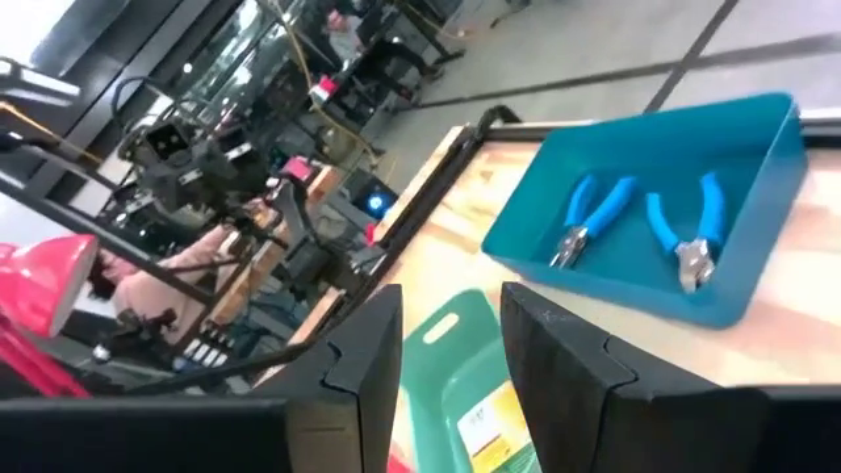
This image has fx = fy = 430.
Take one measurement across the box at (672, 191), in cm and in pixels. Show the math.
Physical span ≈ 25.7 cm
Opposite edges: (537, 155), (783, 221)
Apparent span = √((783 - 537)² + (221 - 155)²) = 255 px
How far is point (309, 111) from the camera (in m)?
4.487
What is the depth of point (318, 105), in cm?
407.5
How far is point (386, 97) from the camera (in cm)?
495.9
